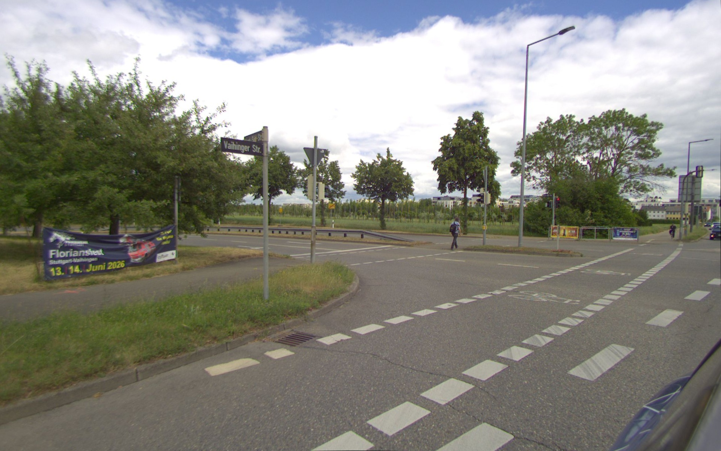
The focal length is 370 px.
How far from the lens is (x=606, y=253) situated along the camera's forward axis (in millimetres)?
17186

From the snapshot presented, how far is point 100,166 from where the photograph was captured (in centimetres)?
996

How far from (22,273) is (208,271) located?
3.90 meters

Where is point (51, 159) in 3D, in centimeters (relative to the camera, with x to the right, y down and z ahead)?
(-795, -154, 974)

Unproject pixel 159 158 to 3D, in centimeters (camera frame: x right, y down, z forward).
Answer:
(-523, -161, 996)

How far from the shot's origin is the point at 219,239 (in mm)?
34860

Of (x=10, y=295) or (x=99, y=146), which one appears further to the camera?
(x=99, y=146)

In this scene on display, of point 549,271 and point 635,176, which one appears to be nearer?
point 549,271

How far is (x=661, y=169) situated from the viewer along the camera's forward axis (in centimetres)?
3896

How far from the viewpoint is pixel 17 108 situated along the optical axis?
1251cm

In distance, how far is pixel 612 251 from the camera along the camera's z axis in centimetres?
1822

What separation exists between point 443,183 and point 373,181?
30.0 ft

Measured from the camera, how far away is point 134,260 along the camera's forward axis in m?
9.23

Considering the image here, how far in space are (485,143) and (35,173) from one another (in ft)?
105

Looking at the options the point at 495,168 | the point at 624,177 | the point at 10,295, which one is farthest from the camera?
the point at 624,177

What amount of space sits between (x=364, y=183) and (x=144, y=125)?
3124cm

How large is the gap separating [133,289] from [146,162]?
503 cm

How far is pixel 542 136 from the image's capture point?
129ft

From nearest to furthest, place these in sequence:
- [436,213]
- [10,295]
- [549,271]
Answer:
[10,295], [549,271], [436,213]

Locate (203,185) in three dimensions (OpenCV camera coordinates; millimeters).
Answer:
(-5316, -1191, 13007)

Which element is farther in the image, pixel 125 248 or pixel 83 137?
pixel 83 137

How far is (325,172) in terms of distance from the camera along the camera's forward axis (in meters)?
47.0

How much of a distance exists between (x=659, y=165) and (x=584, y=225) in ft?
59.2
